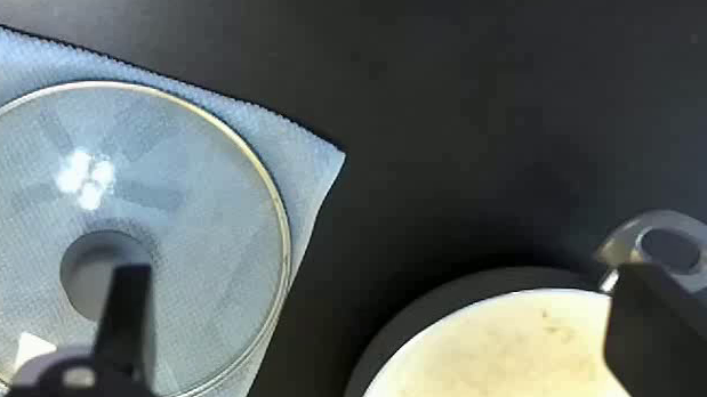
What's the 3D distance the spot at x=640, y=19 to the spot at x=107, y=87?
36 cm
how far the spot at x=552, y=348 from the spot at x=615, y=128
17 cm
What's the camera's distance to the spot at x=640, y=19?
61 cm
